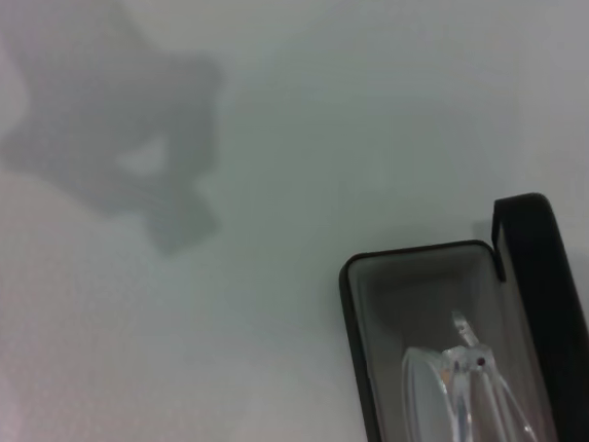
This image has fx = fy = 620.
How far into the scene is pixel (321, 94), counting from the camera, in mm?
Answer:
Estimated at 298 mm.
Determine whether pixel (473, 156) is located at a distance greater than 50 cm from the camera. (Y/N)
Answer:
N
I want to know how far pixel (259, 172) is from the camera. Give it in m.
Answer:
Around 0.280 m.
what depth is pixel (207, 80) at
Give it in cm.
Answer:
It's roughly 29.1 cm from the lens.
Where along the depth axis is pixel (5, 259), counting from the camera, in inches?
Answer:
Roughly 9.9 in.
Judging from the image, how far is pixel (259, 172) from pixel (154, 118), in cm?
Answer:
Best guess: 5.2 cm.
